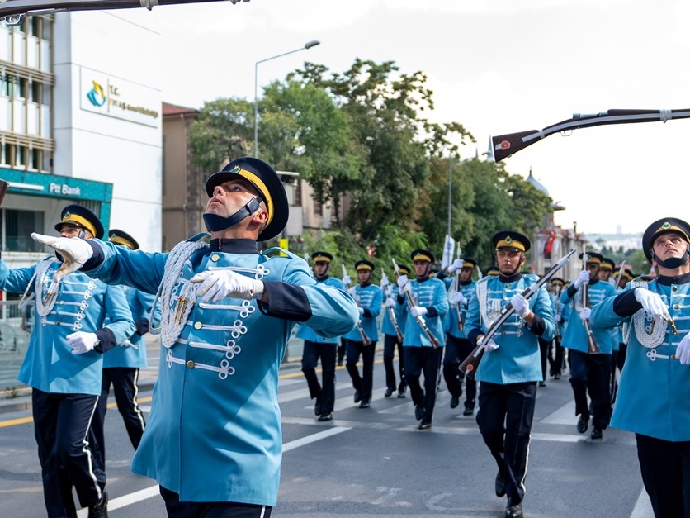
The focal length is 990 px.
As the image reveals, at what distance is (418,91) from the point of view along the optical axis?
1947 inches

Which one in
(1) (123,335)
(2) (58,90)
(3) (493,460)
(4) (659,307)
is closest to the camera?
(4) (659,307)

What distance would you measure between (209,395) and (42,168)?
35019 mm

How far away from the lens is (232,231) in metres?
3.82

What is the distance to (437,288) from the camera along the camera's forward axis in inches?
553

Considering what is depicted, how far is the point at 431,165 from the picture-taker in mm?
53309

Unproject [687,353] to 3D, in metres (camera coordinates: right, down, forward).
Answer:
(1.75, 0.48, 5.09)

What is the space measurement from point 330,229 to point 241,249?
48191 mm

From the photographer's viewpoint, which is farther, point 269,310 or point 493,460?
point 493,460

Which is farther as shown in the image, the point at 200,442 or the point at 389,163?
the point at 389,163

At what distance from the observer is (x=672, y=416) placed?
5251 mm

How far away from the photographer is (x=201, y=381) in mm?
3651

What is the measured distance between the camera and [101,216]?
1512 inches

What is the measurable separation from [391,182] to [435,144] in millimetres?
5372

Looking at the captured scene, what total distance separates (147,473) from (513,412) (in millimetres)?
4644

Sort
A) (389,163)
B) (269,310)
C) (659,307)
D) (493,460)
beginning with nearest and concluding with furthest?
1. (269,310)
2. (659,307)
3. (493,460)
4. (389,163)

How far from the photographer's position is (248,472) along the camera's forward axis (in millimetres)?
3606

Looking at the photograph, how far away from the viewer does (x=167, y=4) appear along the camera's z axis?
5397 mm

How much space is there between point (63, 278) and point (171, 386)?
3.01m

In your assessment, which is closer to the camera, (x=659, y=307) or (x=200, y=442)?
(x=200, y=442)

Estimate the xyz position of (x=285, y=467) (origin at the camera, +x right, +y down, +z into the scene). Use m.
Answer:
(-0.55, 1.95, 9.29)

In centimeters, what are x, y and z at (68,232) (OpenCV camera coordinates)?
(-179, -17, 639)

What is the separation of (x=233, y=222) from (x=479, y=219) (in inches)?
2418
